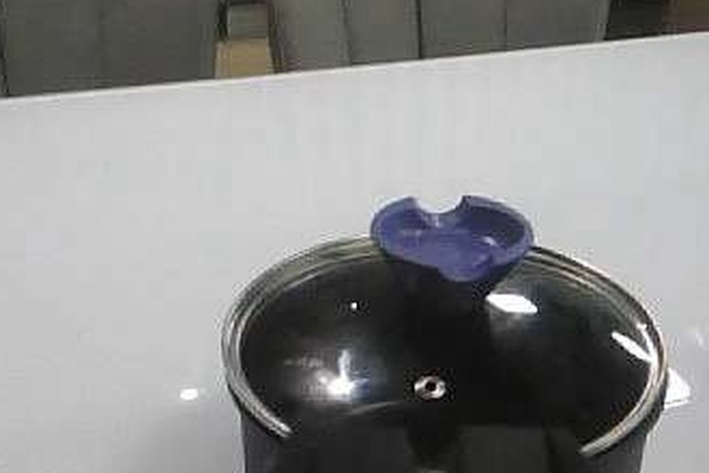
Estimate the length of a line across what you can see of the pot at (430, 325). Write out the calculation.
Actual size ≈ 16.7 cm
Edge pixels: (224, 348), (662, 351)
Apparent size = sqrt((662 - 224)^2 + (351 - 348)^2) = 438 px
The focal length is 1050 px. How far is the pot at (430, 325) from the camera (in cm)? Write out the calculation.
Distance = focal length * actual size / apparent size = 1050 * 16.7 / 438 = 40.0 cm
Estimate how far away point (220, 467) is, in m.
0.47
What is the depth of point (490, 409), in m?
0.37
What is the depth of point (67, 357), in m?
0.54
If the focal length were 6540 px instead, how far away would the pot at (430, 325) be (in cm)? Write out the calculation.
Distance = focal length * actual size / apparent size = 6540 * 16.7 / 438 = 249.4 cm
